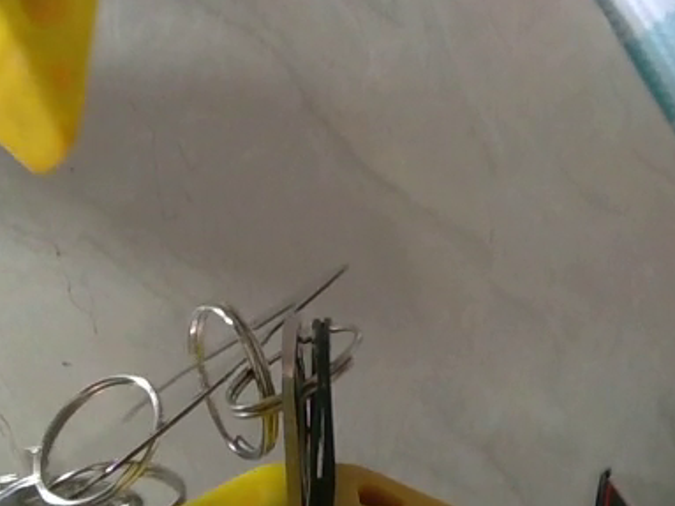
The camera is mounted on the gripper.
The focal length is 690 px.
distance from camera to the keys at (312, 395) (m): 0.082
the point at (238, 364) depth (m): 0.415
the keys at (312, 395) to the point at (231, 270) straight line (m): 0.359
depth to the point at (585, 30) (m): 0.661
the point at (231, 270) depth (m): 0.436
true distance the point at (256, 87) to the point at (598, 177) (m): 0.304
